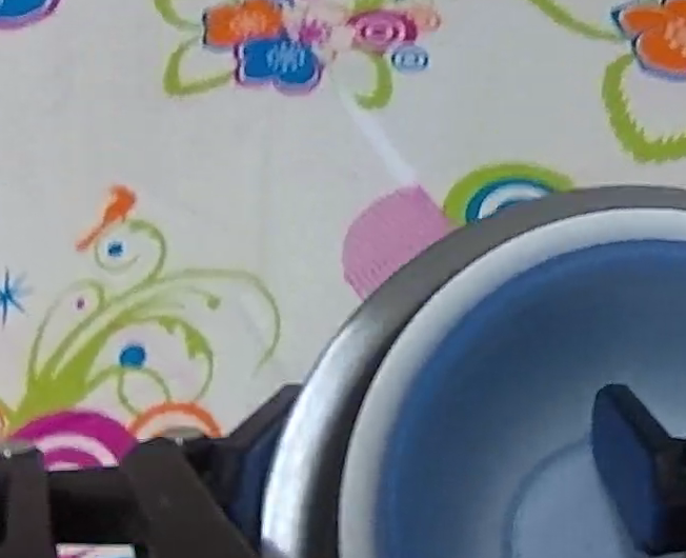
Does point x=471, y=56 appear closer to the camera than point x=327, y=245 in this picture? (Y/N)
Answer: N
Does point x=162, y=271 appear closer to the camera than point x=262, y=96 in this picture? (Y/N)
Answer: Y
Does point x=400, y=95 appear closer to the camera than point x=391, y=323 in this picture? (Y/N)
Answer: N
What's the length of the vector from point x=471, y=56 to point x=344, y=212?
Answer: Just about 10.0 centimeters.
